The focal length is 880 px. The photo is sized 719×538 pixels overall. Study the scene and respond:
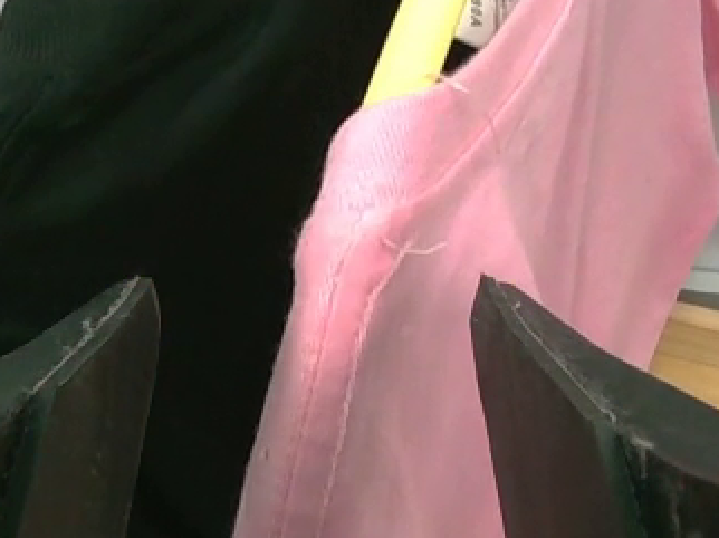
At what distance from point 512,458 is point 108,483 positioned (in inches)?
2.16

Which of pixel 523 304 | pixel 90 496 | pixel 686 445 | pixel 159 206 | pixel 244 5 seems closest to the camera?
pixel 686 445

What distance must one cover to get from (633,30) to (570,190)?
86 mm

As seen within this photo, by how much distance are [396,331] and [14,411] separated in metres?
0.081

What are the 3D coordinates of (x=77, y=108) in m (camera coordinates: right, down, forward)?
(-0.056, -0.032, 0.170)

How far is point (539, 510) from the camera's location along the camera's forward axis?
0.110 metres

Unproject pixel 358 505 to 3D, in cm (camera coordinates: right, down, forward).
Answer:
(0.0, 4.0, 15.5)

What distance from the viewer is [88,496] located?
110 mm

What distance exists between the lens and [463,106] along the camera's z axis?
16.6 cm

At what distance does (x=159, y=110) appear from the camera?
198 millimetres

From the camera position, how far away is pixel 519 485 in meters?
0.119

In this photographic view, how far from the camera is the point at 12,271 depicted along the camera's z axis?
0.159m

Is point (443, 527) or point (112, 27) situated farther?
point (443, 527)

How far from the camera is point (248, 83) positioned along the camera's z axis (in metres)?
0.229

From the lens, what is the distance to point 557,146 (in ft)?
0.823

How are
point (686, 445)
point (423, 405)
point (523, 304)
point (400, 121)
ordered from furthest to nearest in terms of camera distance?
point (423, 405), point (400, 121), point (523, 304), point (686, 445)

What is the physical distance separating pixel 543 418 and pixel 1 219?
4.07 inches

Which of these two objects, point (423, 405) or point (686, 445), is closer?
point (686, 445)

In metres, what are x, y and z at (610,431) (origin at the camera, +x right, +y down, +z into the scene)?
(0.024, 0.015, 0.085)

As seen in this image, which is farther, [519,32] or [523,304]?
[519,32]

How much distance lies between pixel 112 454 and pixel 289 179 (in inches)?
5.86

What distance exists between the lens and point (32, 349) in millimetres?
108

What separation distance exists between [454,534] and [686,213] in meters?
0.281
